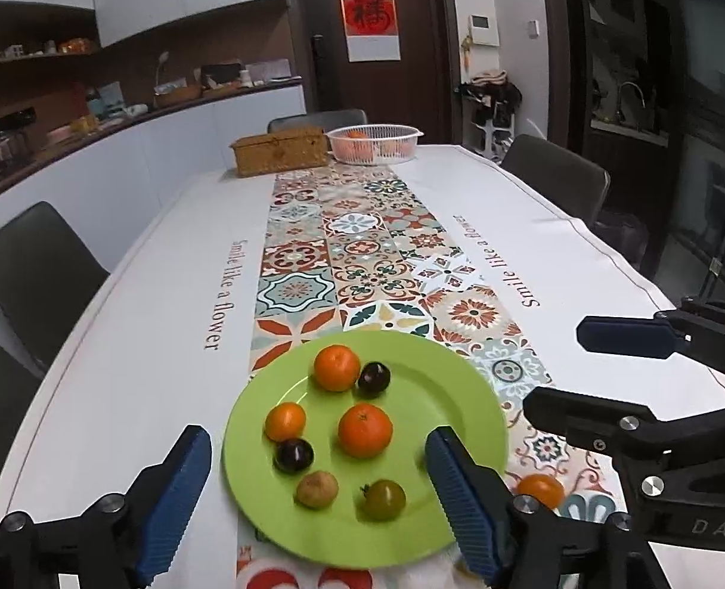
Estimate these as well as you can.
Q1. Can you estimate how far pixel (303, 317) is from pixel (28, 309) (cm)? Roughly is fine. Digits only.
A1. 79

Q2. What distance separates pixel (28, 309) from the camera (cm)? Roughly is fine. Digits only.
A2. 63

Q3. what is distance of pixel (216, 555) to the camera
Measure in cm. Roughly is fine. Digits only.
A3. 19

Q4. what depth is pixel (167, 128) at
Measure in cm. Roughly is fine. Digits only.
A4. 159

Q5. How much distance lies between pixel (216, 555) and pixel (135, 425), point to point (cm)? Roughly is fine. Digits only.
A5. 16

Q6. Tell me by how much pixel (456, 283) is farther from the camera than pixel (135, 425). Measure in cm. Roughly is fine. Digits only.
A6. 17

